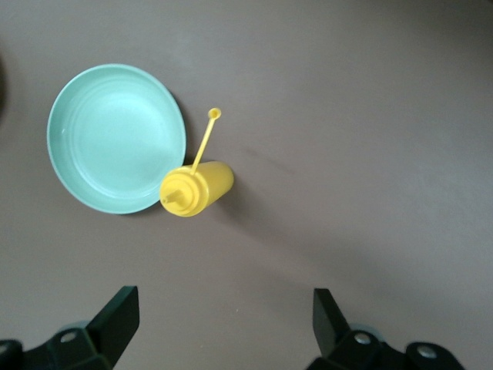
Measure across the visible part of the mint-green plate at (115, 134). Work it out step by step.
True size ≈ 19.8 cm
Opposite edges: (75, 197), (154, 78)
Size in pixels = √((154 - 75)² + (197 - 78)²) = 143 px
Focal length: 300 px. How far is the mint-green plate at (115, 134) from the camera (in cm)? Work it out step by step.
Distance = focal length · true size / size in pixels = 300 · 19.8 / 143 = 41.5 cm
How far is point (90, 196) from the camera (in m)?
0.418
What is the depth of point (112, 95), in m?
0.413
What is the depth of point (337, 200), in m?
0.398
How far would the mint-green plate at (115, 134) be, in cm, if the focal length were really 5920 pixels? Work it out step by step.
Distance = focal length · true size / size in pixels = 5920 · 19.8 / 143 = 819.7 cm
